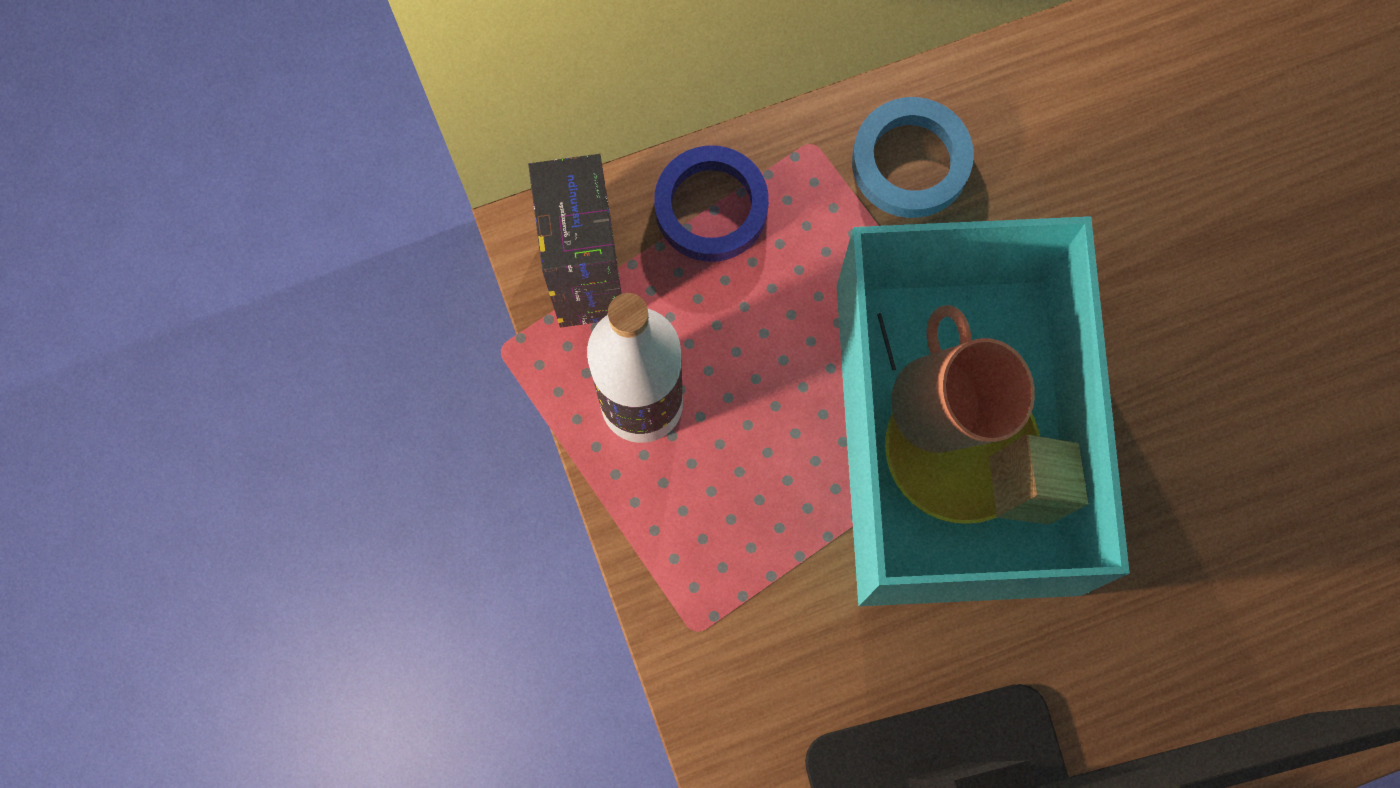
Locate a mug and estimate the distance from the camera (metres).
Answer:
(973,390), 1.447 metres

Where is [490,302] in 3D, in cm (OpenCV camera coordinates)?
(-31.0, -13.5, 239.1)

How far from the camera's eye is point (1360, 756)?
142.1 centimetres

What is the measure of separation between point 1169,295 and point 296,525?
132.4 cm

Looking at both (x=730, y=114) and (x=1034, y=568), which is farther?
(x=730, y=114)

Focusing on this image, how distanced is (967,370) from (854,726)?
12.99 inches

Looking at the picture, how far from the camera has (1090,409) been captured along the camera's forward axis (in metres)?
1.36

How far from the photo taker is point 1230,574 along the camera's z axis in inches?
57.40

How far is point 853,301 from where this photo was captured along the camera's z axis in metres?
1.38

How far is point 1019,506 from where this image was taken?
1.36m

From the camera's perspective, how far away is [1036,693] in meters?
1.42

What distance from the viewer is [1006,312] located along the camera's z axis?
1.51 meters

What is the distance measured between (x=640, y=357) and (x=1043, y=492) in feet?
1.18

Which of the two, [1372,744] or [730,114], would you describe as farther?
[730,114]

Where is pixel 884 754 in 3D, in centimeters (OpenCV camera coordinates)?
(16.1, 31.5, 141.2)

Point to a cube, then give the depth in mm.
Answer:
[1038,479], 1350 mm

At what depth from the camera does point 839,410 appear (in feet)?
4.89

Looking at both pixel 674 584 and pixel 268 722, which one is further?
pixel 268 722

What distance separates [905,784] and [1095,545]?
266 mm
